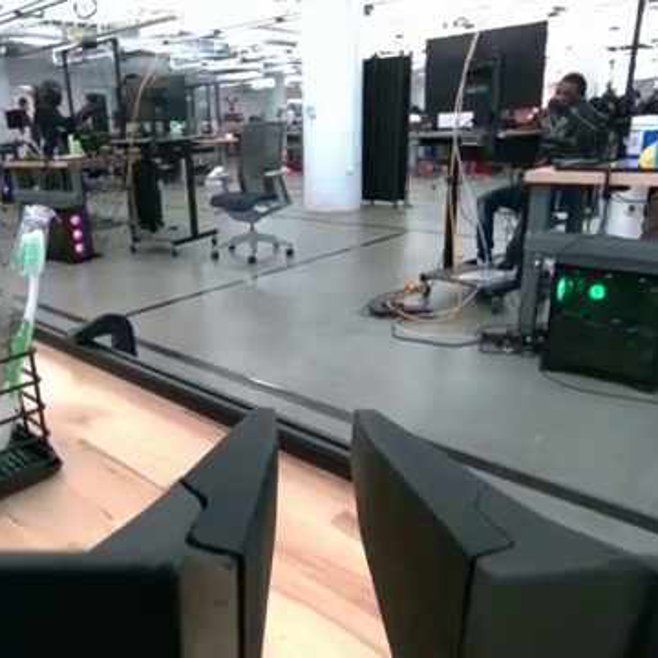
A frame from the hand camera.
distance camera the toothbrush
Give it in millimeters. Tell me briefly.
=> The z-distance from the camera to the toothbrush is 395mm.
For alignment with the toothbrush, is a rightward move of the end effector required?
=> No.
